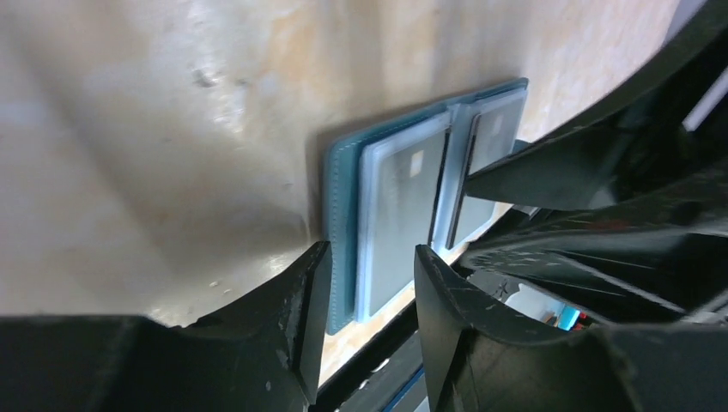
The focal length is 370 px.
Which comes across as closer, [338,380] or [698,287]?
[698,287]

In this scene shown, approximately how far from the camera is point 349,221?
153 millimetres

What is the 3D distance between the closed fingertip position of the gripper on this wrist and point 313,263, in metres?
0.038

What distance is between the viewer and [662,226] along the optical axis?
0.381 feet

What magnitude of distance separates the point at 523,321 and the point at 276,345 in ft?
0.159

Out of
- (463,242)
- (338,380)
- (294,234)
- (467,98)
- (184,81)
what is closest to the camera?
(184,81)

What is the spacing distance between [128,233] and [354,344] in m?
0.150

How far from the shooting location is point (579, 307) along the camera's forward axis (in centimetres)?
15.6

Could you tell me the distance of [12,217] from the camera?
81 millimetres

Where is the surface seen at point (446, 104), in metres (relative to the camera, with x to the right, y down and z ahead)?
(0.037, -0.049, 0.180)

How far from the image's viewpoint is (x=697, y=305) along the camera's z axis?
127 mm

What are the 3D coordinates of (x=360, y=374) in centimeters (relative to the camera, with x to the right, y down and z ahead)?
(-0.6, 11.4, 25.1)

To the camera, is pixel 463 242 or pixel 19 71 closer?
pixel 19 71

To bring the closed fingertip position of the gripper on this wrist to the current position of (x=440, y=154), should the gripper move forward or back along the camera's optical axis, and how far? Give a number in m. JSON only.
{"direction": "forward", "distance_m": 0.029}

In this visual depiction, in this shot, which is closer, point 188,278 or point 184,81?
point 184,81

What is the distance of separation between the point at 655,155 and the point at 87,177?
201 mm

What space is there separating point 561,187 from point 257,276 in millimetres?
144

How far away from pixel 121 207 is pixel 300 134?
5.7cm

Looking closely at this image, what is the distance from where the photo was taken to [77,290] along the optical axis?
0.316ft

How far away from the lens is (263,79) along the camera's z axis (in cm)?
10.9

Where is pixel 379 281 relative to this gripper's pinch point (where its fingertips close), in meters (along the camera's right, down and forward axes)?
(0.004, 0.017, 0.029)

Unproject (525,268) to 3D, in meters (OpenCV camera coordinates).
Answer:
(0.066, 0.027, 0.158)

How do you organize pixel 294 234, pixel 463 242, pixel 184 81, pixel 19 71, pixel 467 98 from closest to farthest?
1. pixel 19 71
2. pixel 184 81
3. pixel 294 234
4. pixel 467 98
5. pixel 463 242

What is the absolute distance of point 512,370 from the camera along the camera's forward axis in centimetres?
4.8

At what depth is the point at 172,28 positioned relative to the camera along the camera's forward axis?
87 mm

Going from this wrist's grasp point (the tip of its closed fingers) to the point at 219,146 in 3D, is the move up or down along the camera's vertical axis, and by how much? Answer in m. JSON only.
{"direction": "up", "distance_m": 0.037}

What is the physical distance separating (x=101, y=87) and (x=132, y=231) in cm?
3.8
